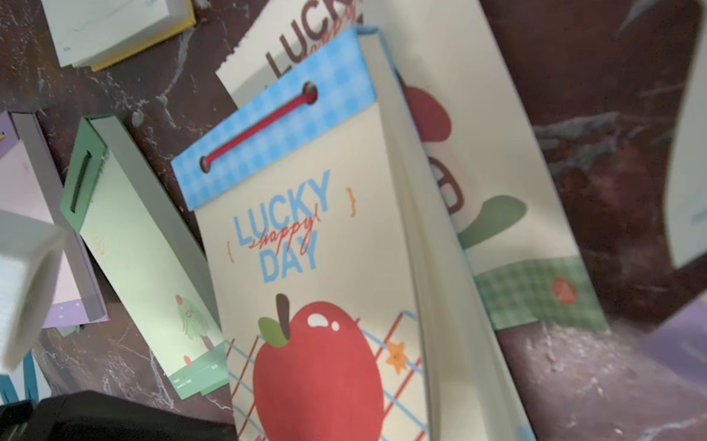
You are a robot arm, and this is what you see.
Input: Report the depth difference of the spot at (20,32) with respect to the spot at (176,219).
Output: 4.3 centimetres.
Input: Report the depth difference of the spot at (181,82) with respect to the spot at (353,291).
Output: 6.5 centimetres.
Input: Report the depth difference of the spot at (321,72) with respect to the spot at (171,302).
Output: -9.9 centimetres.
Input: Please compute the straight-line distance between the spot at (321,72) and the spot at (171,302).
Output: 15.8 centimetres.
